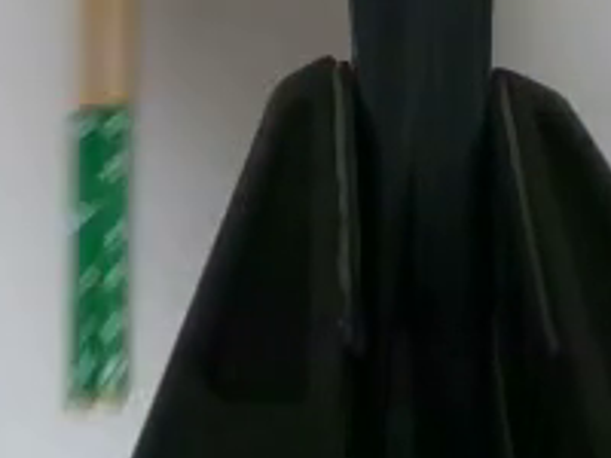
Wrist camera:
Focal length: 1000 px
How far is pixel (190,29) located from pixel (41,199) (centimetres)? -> 5.8 cm
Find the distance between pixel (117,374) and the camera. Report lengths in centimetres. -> 25.9 cm
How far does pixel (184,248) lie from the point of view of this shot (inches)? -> 10.1 in
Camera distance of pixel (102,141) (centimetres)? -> 25.5 cm
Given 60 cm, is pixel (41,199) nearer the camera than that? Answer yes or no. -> yes
